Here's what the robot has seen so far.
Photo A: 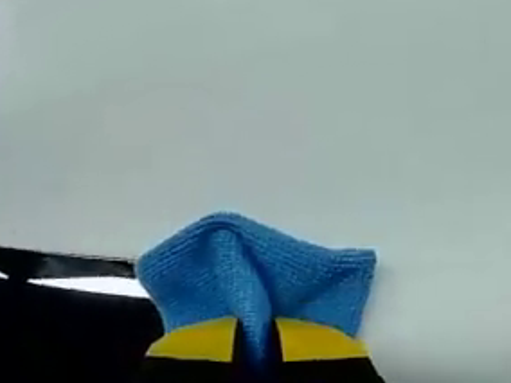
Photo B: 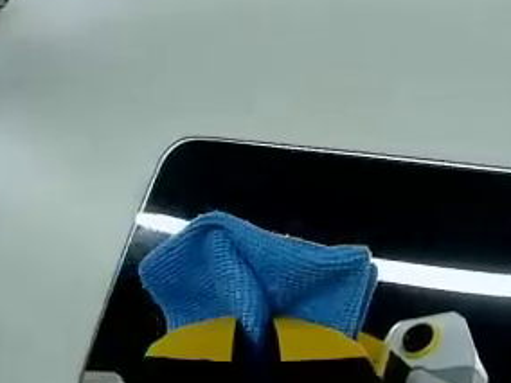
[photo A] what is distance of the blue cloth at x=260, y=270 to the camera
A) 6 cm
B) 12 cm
B
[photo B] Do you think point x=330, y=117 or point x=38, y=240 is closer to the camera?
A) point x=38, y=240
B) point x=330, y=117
B
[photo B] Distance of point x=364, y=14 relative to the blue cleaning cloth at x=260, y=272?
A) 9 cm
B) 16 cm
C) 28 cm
B
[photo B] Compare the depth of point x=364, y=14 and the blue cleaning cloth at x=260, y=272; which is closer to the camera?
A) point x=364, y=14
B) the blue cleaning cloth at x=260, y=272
B
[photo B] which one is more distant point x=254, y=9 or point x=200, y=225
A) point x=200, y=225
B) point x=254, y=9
B
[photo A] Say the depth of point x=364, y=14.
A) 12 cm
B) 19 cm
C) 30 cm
B
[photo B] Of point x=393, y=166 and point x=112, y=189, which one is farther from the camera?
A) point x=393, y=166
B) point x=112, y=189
B
